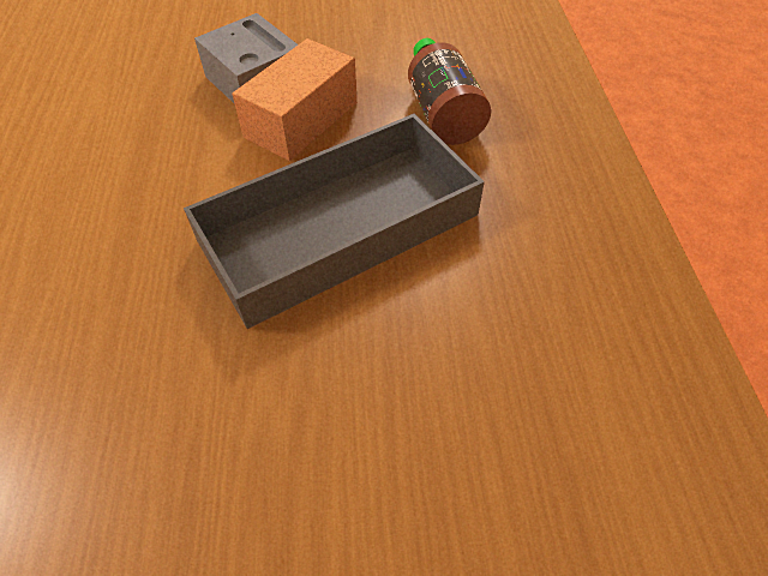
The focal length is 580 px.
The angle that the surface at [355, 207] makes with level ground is 0°.
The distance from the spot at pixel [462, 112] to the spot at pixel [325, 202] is 7.0in.
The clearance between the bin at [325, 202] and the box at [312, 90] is 2.1in.
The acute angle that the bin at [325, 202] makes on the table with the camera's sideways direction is 32°.
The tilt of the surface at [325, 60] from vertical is 90°.
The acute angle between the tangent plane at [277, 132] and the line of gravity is 0°.
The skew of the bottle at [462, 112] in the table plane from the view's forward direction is 14°.
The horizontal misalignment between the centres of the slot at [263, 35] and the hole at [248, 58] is 2.0in.
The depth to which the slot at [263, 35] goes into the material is 0.3in.
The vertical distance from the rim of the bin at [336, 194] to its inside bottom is 1.7in.
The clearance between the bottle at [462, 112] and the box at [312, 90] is 2.4in.
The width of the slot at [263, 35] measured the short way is 0.6in.
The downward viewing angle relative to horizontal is 55°.
